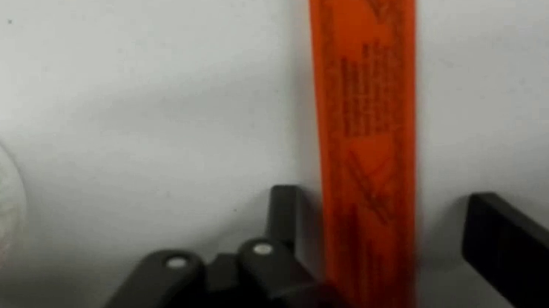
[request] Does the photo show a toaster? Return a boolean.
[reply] False
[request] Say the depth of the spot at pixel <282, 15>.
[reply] It's about 5.6 in away.
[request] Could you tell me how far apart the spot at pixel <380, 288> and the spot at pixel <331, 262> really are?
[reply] Roughly 0.7 in in a straight line.
